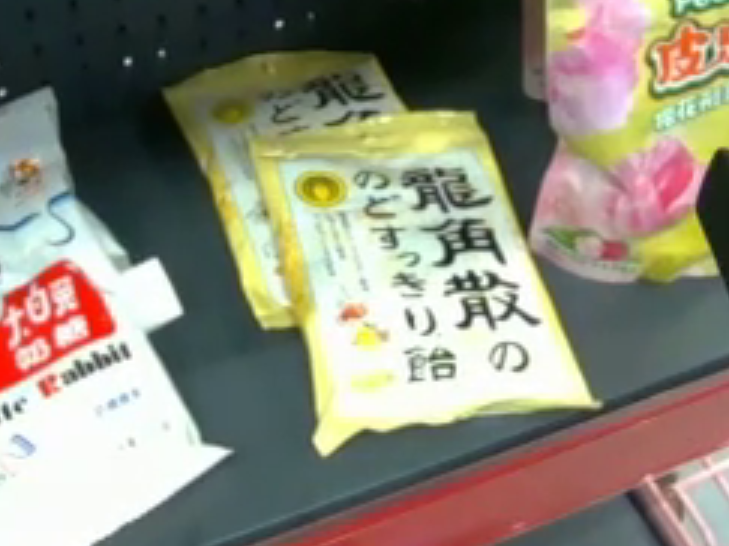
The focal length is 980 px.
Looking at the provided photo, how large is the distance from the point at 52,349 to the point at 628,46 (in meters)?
0.288

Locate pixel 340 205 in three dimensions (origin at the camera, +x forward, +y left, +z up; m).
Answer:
(0.513, 0.014, 0.035)

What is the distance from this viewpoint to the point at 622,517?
2.919 feet

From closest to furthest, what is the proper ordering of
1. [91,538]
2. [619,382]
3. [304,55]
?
1. [91,538]
2. [619,382]
3. [304,55]

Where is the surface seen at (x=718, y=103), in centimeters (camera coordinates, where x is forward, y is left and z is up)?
(47.5, -16.2, 7.9)

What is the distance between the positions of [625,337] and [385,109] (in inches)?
7.27

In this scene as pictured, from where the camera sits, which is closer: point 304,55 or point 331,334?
point 331,334

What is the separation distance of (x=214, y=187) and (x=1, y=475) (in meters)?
0.201

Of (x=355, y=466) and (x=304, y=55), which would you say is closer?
(x=355, y=466)

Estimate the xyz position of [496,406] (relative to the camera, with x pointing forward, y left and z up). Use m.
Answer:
(0.469, -0.059, -0.061)

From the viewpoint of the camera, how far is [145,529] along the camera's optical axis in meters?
0.421

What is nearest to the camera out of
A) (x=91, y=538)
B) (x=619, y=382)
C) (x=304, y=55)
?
(x=91, y=538)

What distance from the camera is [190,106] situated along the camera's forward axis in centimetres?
57.6

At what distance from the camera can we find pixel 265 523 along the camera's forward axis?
43.3cm

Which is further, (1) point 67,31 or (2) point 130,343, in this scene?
(1) point 67,31

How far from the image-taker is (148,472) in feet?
1.396

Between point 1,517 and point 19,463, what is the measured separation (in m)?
0.023

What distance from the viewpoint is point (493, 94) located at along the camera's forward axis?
0.610 meters

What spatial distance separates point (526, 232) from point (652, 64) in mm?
120

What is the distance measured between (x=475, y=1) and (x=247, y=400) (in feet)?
1.079

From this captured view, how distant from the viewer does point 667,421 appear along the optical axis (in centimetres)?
50.6

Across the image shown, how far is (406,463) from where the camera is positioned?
0.455m

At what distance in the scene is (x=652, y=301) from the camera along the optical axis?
1.734 ft
